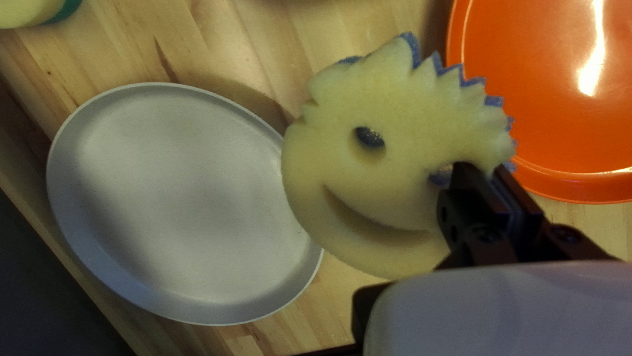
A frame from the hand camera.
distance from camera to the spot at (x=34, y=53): 31.2cm
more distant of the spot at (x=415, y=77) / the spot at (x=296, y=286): the spot at (x=296, y=286)
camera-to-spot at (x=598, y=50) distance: 26.4cm
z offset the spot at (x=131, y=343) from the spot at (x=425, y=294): 38.3cm
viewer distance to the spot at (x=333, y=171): 15.7cm
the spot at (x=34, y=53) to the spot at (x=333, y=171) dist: 29.7cm
